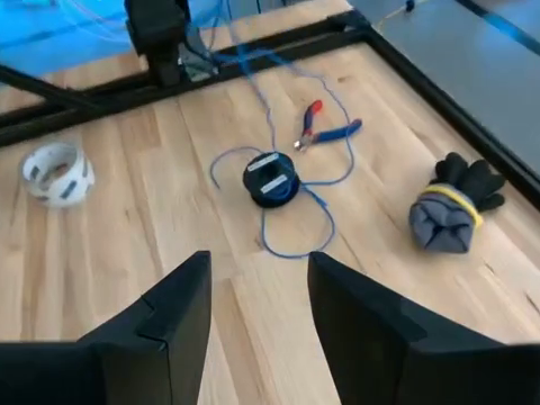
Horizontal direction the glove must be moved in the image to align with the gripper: left.
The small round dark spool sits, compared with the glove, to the left in the photo.
